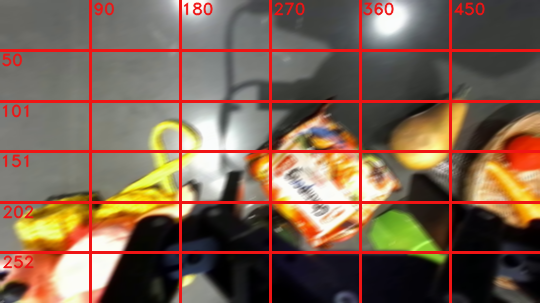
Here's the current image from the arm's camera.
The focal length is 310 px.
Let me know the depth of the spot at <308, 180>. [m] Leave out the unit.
0.374
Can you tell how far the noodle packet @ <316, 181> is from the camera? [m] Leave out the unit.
0.375
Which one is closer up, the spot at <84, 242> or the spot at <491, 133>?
spot at <84, 242>
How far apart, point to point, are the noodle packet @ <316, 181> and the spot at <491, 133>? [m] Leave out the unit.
0.252
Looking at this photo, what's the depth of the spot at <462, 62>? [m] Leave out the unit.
0.398
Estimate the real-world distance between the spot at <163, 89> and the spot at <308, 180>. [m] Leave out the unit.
0.211
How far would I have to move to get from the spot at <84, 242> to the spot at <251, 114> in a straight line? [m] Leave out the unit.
0.233
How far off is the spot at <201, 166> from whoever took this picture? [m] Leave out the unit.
0.404
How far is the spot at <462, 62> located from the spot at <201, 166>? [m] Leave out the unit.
0.363
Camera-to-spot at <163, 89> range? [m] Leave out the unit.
0.385
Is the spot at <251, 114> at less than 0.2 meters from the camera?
No
